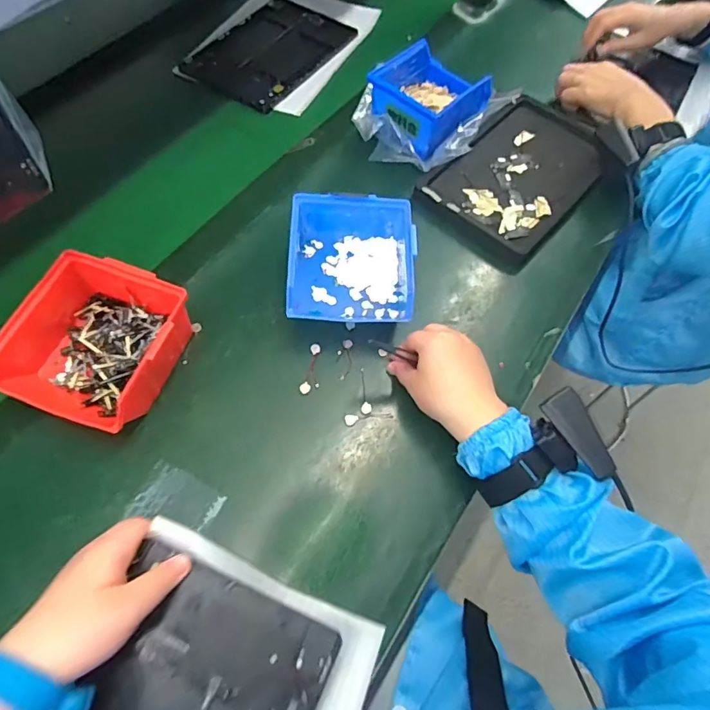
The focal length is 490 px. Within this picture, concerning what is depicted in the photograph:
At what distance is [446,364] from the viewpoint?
1.383ft

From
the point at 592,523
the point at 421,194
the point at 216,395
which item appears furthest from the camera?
the point at 421,194

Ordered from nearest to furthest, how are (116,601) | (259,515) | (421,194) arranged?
(116,601)
(259,515)
(421,194)

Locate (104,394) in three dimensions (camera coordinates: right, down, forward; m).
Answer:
(-0.219, 0.035, 0.432)

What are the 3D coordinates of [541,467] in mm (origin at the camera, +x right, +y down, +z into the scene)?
(143, 86, 378)

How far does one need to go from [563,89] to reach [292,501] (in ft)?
2.06

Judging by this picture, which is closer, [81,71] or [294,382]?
[294,382]

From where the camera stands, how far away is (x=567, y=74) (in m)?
0.65

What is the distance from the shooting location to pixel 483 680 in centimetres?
46.4

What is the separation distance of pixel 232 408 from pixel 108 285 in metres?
0.17

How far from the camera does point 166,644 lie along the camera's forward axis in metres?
0.33

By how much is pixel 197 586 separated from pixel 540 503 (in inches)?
10.00

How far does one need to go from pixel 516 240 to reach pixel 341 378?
264 millimetres

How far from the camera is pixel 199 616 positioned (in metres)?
0.34

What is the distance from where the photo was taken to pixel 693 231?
1.789 ft

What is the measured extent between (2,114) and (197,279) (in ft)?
0.74

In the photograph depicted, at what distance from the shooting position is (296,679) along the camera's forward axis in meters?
0.33

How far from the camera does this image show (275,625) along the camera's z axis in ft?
1.10

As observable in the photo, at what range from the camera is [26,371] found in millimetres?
443

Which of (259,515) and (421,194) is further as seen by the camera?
(421,194)

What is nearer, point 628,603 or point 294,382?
point 628,603

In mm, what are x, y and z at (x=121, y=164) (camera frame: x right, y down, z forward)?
(-372, -302, 785)

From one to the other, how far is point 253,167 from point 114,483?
0.39m
